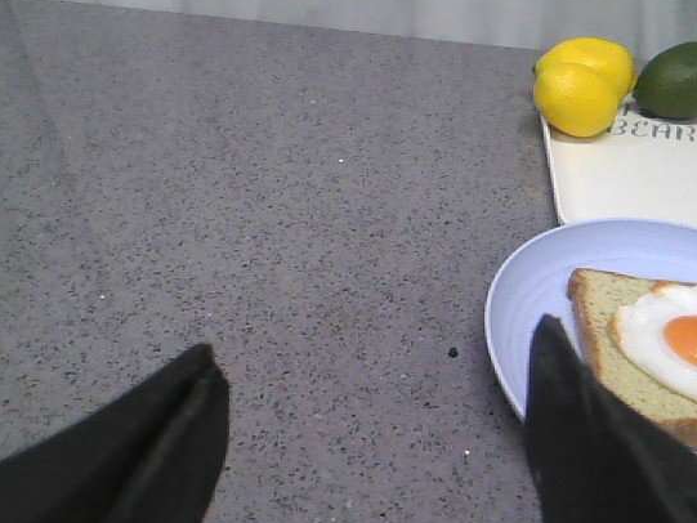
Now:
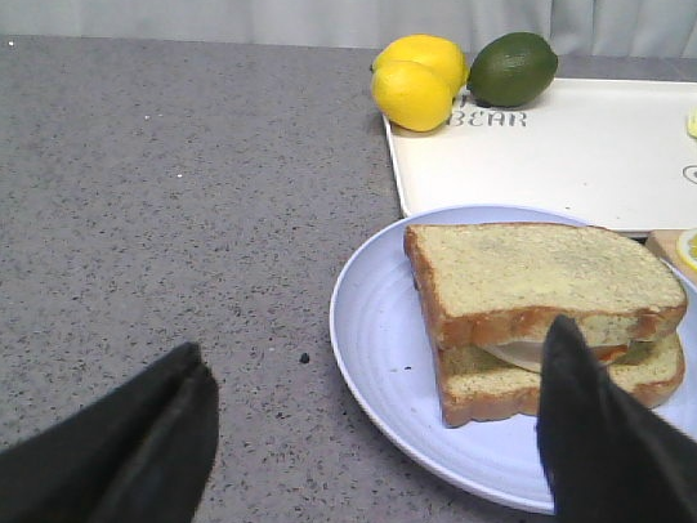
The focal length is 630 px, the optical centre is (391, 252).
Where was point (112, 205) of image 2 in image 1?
[280, 182]
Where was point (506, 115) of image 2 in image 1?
[673, 128]
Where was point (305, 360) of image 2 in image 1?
[454, 354]
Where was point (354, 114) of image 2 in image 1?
[510, 114]
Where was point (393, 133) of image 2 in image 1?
[551, 136]
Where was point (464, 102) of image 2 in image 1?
[627, 110]
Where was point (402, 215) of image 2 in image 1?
[558, 222]
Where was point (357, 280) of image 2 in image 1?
[512, 282]
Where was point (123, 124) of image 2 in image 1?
[291, 106]
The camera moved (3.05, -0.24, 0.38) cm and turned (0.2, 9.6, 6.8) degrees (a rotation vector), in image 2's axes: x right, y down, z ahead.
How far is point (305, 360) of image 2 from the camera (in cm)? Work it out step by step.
Same point in image 1: (454, 354)
Lens distortion: small
Corrected for the turn = (454, 354) rotated by (-0.2, -9.6, -6.8) degrees = (360, 354)
Parallax in x = 360 - 305 = 55 px
Pixels from centre = 360 - 391 = -31 px
Depth = (focal length × move right - pixels from centre × move ahead) / parallax = (630 × 3.05 - (-31) × 0.38) / 55 = (1921.5 - (-11.78)) / 55 = 1933.28 / 55 = 35.2 cm
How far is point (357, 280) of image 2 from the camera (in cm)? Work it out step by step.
Same point in image 1: (512, 282)
Lens distortion: small
Corrected for the turn = (512, 282) rotated by (-0.2, -9.6, -6.8) degrees = (408, 276)
Parallax in x = 408 - 357 = 51 px
Pixels from centre = 408 - 391 = 17 px
Depth = (focal length × move right - pixels from centre × move ahead) / parallax = (630 × 3.05 - 17 × 0.38) / 51 = (1921.5 - 6.46) / 51 = 1915.04 / 51 = 37.5 cm
